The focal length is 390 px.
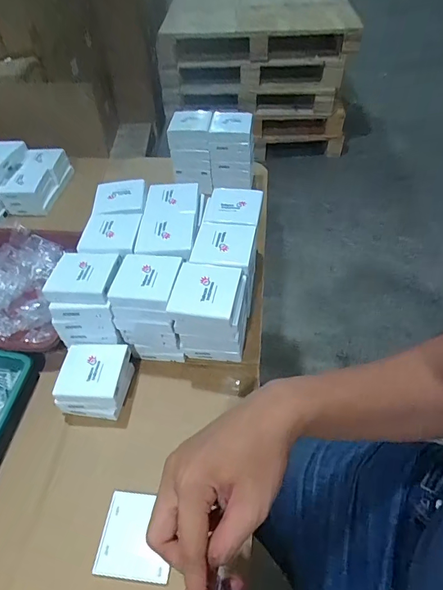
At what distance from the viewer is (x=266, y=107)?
1.915 meters

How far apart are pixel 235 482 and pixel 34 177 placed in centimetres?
81.1

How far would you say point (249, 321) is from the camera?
0.670 metres

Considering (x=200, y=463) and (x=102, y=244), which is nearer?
(x=200, y=463)

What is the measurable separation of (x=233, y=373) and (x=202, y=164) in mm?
449

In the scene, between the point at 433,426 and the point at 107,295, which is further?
the point at 107,295

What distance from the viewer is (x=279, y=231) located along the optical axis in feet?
5.797

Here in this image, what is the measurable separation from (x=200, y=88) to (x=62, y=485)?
1.736 meters

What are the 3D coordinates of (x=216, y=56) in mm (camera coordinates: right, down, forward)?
(-21, -931, 1528)

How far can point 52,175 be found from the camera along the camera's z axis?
2.838 feet

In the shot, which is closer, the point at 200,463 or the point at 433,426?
the point at 200,463

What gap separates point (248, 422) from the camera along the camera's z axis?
31.1cm

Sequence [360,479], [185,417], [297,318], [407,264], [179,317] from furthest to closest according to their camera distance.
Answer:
[407,264]
[297,318]
[185,417]
[179,317]
[360,479]

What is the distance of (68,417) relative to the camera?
1.849ft

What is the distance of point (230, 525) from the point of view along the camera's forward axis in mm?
272

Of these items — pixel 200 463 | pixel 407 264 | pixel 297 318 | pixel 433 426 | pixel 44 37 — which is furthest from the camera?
pixel 407 264

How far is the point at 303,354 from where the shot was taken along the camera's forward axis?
144.4 centimetres

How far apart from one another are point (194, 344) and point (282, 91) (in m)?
1.704

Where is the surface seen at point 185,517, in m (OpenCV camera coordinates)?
(-0.025, 0.152, 0.267)

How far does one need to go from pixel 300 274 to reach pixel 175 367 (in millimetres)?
1068

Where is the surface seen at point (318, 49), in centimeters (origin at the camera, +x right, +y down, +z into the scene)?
(45.9, -116.3, 185.2)

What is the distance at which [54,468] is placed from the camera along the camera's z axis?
0.529 meters

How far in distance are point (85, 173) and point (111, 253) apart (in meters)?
0.527
